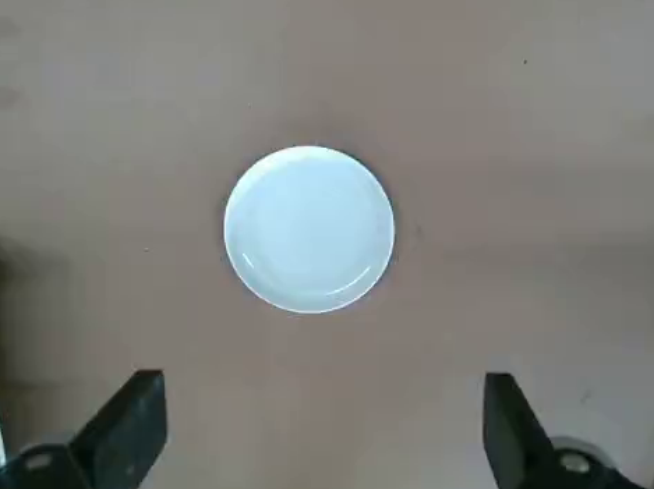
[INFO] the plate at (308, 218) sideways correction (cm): 5.1 to the left
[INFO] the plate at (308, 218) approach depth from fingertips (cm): 43.8
